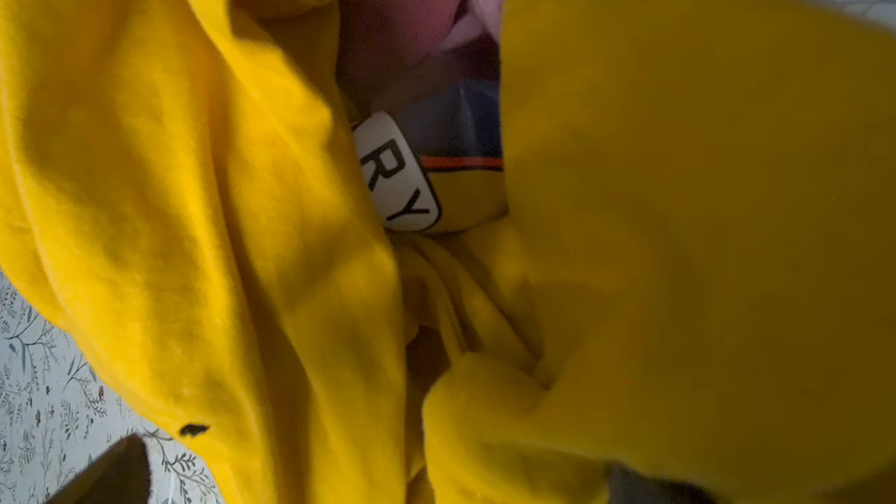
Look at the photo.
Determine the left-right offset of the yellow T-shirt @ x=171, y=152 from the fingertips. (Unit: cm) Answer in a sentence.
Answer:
The off-center distance of the yellow T-shirt @ x=171, y=152 from the gripper centerline is 5.1 cm left.
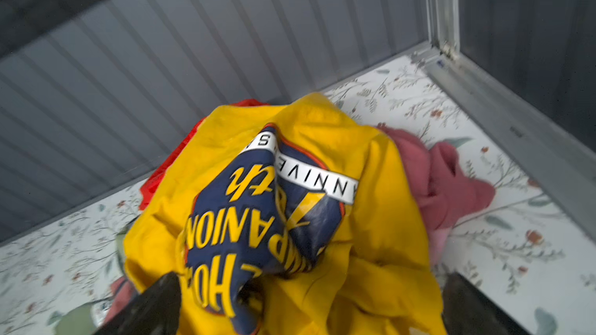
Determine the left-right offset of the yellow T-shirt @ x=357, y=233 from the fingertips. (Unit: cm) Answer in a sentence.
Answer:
The off-center distance of the yellow T-shirt @ x=357, y=233 from the gripper centerline is 3.9 cm right.
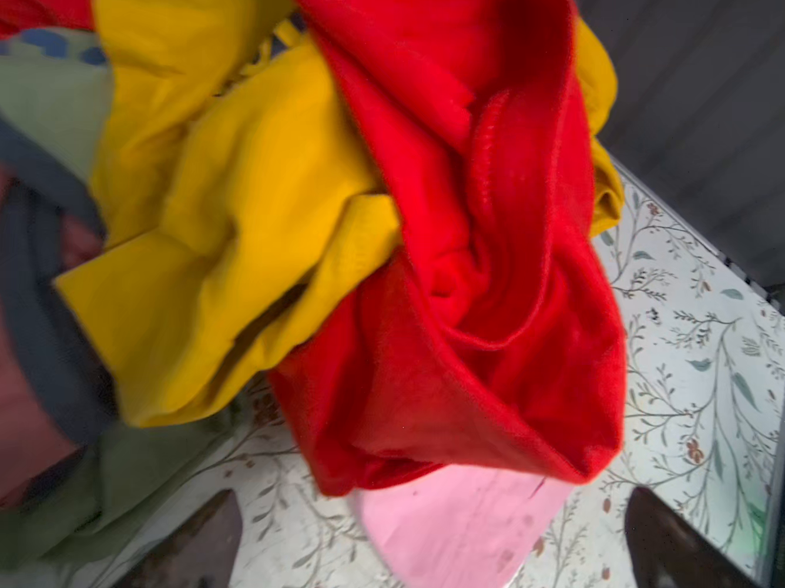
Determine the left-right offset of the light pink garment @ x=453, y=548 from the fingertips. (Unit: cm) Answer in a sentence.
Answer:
The off-center distance of the light pink garment @ x=453, y=548 from the gripper centerline is 1.4 cm right.
